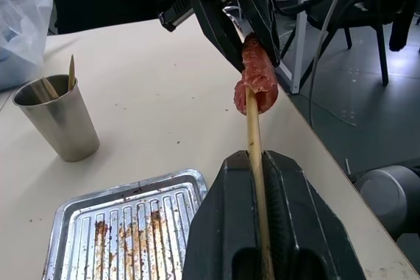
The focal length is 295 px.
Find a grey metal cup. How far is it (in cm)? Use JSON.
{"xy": [58, 114], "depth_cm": 30.0}
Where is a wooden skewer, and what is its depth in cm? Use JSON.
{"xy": [254, 137], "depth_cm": 10.3}
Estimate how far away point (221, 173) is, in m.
0.078
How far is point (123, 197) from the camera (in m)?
0.283
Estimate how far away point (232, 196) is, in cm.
6.9
